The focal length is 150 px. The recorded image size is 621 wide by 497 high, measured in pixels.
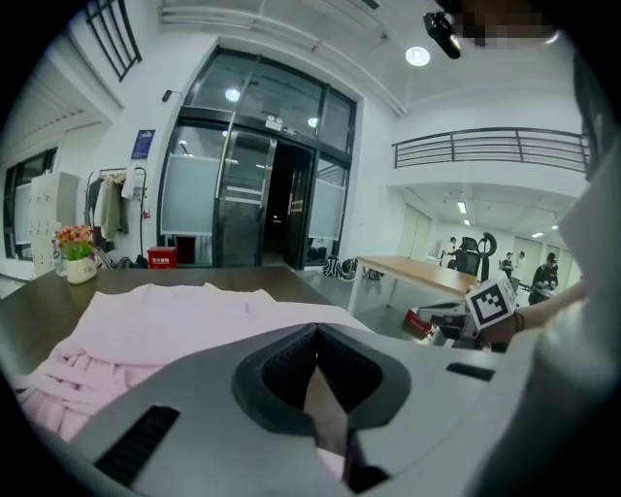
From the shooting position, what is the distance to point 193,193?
6.036ft

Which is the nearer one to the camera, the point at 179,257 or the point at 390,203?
the point at 179,257

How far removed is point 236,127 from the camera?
6.035ft

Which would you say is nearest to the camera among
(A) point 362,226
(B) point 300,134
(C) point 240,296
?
(C) point 240,296

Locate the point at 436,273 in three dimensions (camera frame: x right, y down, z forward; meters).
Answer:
(1.035, 0.194, 1.016)

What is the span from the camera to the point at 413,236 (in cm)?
500.1

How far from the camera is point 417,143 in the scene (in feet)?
9.013

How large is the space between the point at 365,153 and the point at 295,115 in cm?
172.0

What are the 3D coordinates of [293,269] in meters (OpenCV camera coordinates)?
(-0.402, 0.400, 3.020)

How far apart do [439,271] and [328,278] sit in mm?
1967

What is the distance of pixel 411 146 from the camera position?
288.6 cm

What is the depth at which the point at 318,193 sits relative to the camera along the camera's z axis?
2.920m

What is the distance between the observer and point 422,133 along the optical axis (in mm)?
2595

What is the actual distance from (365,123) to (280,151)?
84.95 inches

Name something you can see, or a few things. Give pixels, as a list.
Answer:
- pink robe (156, 326)

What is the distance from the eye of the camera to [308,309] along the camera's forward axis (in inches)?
14.57

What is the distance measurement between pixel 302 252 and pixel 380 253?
230.9 centimetres

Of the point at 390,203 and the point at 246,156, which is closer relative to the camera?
the point at 246,156
